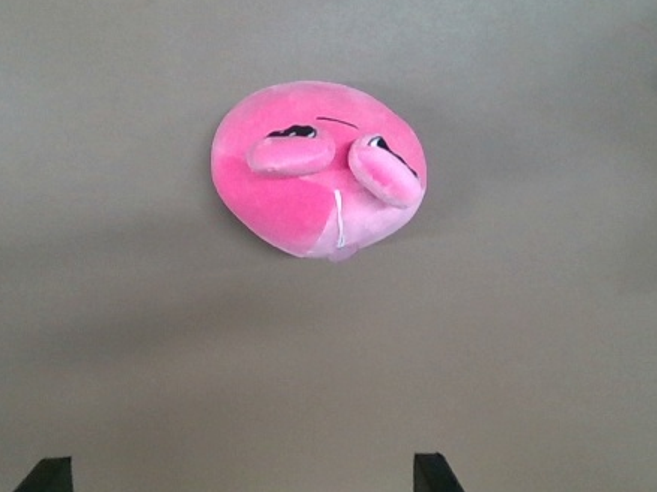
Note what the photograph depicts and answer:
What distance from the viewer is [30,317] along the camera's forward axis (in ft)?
2.017

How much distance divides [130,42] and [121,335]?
1.012ft

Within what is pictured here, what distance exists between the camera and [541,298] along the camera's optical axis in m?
0.629

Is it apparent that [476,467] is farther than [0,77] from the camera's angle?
Yes

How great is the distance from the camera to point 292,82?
1.676ft

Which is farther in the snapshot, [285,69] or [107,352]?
[107,352]

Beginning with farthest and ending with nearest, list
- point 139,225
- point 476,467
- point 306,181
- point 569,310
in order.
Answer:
point 476,467 > point 569,310 > point 139,225 > point 306,181

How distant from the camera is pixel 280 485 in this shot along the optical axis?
2.212ft

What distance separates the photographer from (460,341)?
2.093 feet

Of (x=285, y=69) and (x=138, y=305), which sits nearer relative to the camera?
(x=285, y=69)

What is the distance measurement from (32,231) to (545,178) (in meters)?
0.534

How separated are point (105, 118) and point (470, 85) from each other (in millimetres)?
362

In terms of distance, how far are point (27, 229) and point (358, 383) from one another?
395 mm

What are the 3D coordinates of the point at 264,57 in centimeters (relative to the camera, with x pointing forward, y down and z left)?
(56.0, -18.3, 6.3)

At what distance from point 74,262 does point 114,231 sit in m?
0.058

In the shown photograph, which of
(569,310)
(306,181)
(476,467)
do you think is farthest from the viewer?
(476,467)

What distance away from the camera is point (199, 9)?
547 millimetres

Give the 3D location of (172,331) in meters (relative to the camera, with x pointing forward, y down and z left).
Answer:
(0.624, 0.094, 0.171)

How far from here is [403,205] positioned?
1.417ft

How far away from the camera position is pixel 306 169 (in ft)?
1.376

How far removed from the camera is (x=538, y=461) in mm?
677

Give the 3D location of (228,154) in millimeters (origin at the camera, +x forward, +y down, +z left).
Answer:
(497, -79, 87)

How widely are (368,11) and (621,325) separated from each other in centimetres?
42.0
